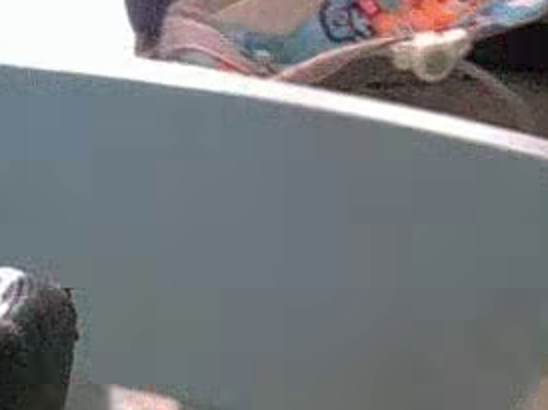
If you measured from the camera, would the surface at 441,33 or the surface at 499,387 be closer?
Answer: The surface at 499,387
Now find how far the surface at 25,99 is from the surface at 441,33. In cm, please.
Answer: 92 cm
Which object has the greater depth, the surface at 25,99 or the surface at 135,365?
Answer: The surface at 135,365
